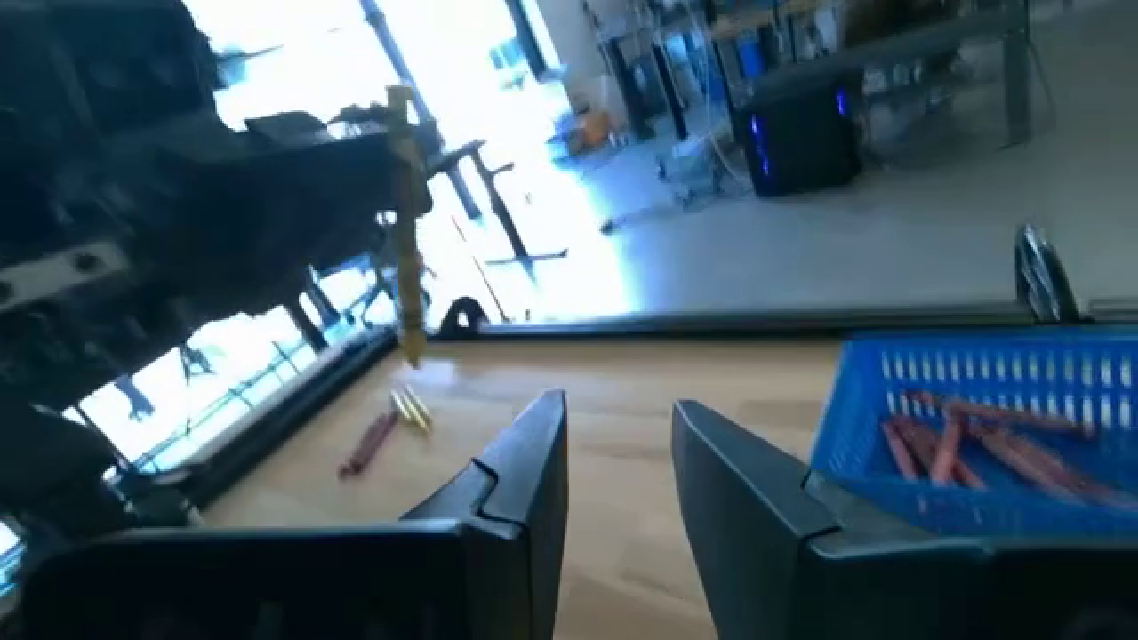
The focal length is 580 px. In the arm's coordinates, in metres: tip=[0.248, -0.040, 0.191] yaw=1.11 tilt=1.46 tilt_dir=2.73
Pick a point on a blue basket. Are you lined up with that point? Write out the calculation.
Blue basket: at (1060, 372)
Where the gripper would land if it went straight down: below the picture
Error right in the picture: about 0.178 m
Error up in the picture: about 0.160 m
Picture right, in the arm's axes = (cos(yaw), sin(yaw)) = (cos(1.11), sin(1.11)) = (0.445, 0.896)
Picture up, in the arm's axes = (-sin(yaw), cos(yaw)) = (-0.896, 0.445)
Move = error right * picture right + error up * picture up = 0.178 * (0.445, 0.896) + 0.160 * (-0.896, 0.445) = (-0.064, 0.231) m
Target = tip + move = (0.248, -0.040) + (-0.064, 0.231) = (0.184, 0.191) m
Length of the move = sqrt((-0.064)^2 + 0.231^2) = 0.240 m
Lined up (within 0.02 m)? 0.240 >= 0.02, so no
